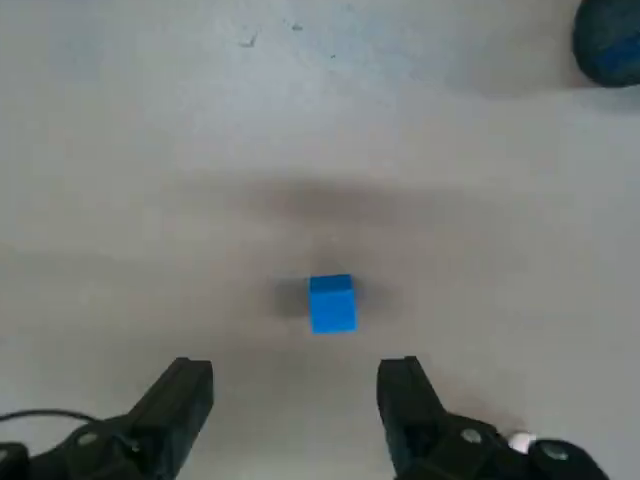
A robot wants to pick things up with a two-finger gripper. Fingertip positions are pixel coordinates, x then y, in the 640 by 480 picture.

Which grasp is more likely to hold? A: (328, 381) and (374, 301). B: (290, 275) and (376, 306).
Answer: B

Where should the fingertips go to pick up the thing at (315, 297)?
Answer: [[297, 300], [365, 295]]

